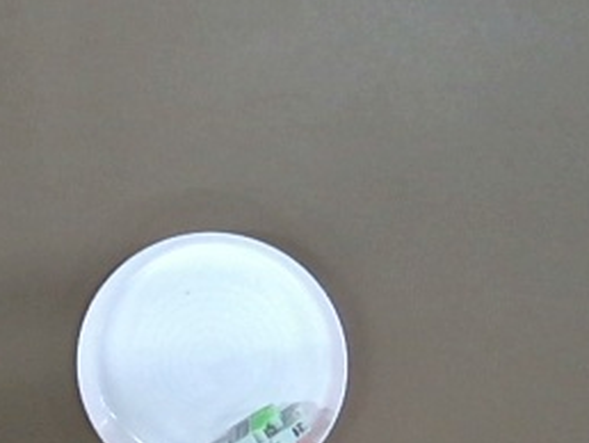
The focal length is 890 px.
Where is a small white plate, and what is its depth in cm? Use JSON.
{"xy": [211, 329], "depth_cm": 61.3}
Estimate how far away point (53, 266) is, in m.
0.62
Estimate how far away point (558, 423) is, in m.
0.61
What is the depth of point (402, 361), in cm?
61.3
